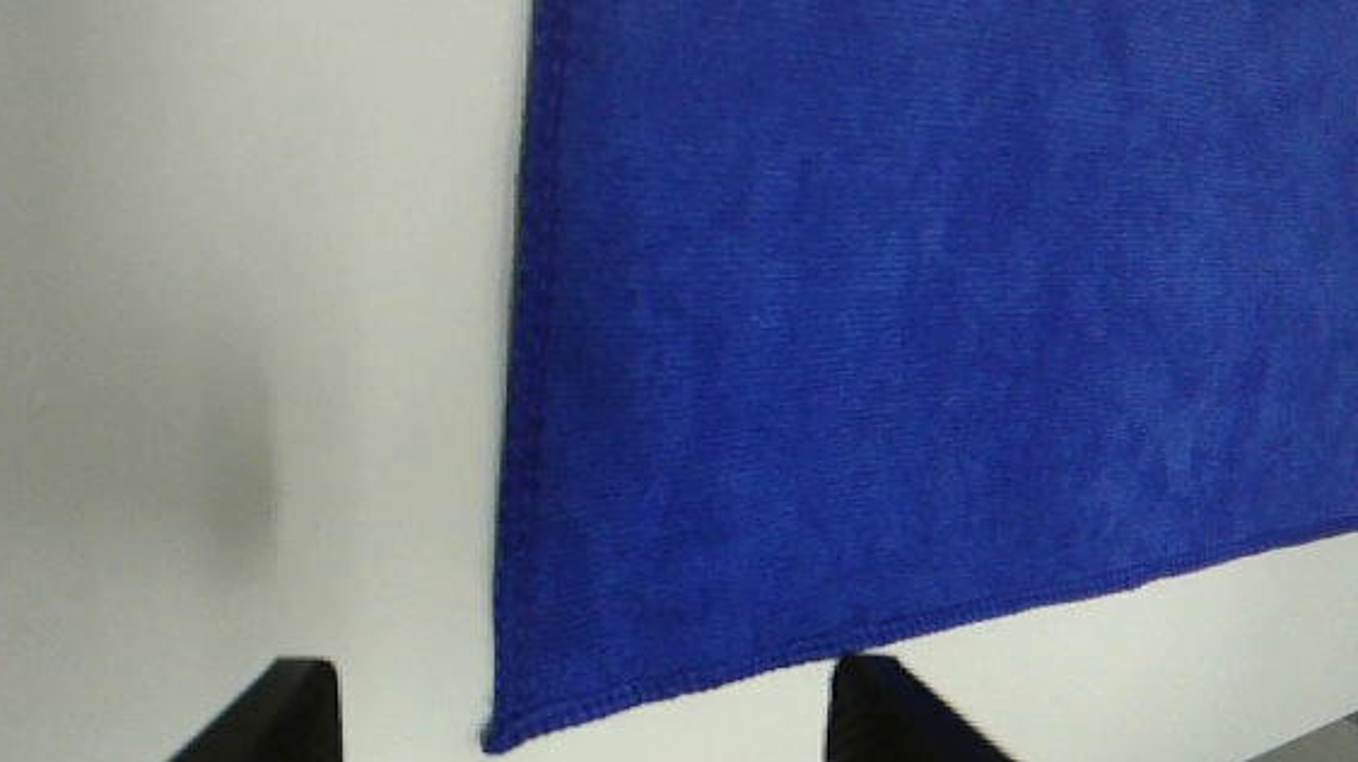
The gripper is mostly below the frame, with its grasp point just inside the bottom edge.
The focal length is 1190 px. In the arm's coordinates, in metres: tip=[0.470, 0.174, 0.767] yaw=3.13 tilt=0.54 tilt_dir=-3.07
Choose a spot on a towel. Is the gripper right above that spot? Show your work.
Towel: at (937, 302)
Where the gripper would land: (416, 589)
Error right in the image ~ 0.097 m
Error up in the image ~ 0.027 m
Image right, in the arm's axes = (cos(yaw), sin(yaw)) = (cos(3.13), sin(3.13)) = (-1.000, 0.012)
Image up, in the arm's axes = (-sin(yaw), cos(yaw)) = (-0.012, -1.000)
Move = error right * image right + error up * image up = 0.097 * (-1.000, 0.012) + 0.027 * (-0.012, -1.000) = (-0.097, -0.026) m
Goal = tip + move = (0.470, 0.174) + (-0.097, -0.026) = (0.373, 0.148) m
Length of the move = sqrt((-0.097)**2 + (-0.026)**2) = 0.100 m
Lined up (within 0.02 m)? 0.100 >= 0.02, so no
